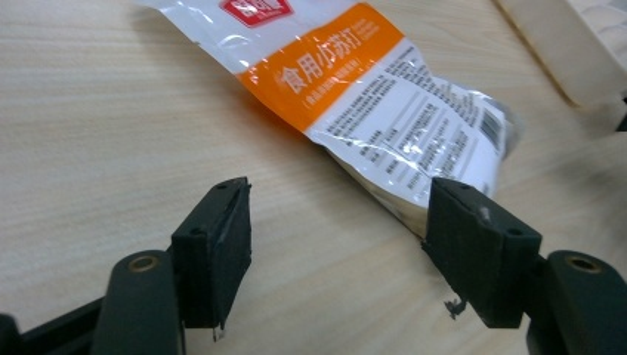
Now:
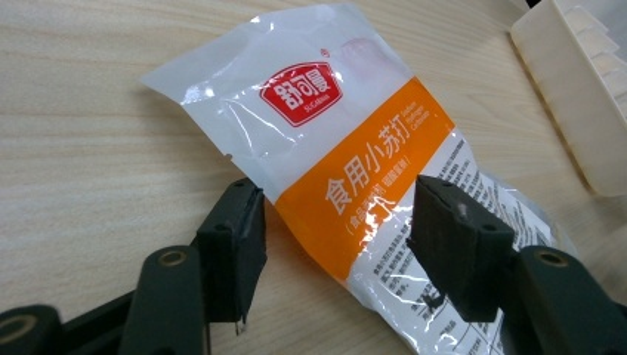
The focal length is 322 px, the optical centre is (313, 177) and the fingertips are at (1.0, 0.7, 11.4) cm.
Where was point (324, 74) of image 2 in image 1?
out of view
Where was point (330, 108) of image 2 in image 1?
[282, 19]
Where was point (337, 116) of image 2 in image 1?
[289, 24]
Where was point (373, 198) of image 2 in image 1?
[327, 86]
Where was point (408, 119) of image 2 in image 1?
[359, 31]
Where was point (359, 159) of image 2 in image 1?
[311, 56]
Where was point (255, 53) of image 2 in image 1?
out of view
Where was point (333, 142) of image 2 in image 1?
[288, 41]
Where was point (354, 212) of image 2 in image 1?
[309, 93]
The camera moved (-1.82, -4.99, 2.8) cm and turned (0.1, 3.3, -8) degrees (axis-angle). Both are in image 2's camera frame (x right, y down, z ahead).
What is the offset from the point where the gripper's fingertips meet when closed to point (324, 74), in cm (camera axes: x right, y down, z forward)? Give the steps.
Match in image 1: out of view, so can't triangulate
Depth by eye: about 12.2 cm
Right of the camera = (x - centre x) * depth / focal length = (324 - 313) * 12.2 / 322 = 0.4 cm
Down from the camera = (y - centre y) * depth / focal length = (74 - 177) * 12.2 / 322 = -3.9 cm
Offset = (right, down, depth) - fingertips = (0.4, -3.9, 12.2) - (1.0, 0.7, 11.4) = (-0.6, -4.6, 0.8) cm
Between the fingers? no
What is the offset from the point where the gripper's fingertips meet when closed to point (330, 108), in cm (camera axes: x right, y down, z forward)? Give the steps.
Match in image 1: (282, 19)
Lens distortion: small
Corrected for the turn = (282, 19) rotated by (-0.1, -3.3, 8) degrees = (286, 15)
Parallax in y = 15 - 108 = -93 px
Pixels from centre = 15 - 177 = -162 px
Depth = (focal length * move down - pixels from centre * move ahead) / parallax = (322 * (-4.99) - (-162) * 2.8) / (-93) = (-1606.78 - (-453.6)) / (-93) = -1153.18 / (-93) = 12.4 cm
Right of the camera = (x - centre x) * depth / focal length = (330 - 313) * 12.4 / 322 = 0.7 cm
Down from the camera = (y - centre y) * depth / focal length = (108 - 177) * 12.4 / 322 = -2.7 cm
Offset = (right, down, depth) - fingertips = (0.7, -2.7, 12.4) - (1.0, 0.7, 11.4) = (-0.3, -3.4, 1.0) cm
Between the fingers? no
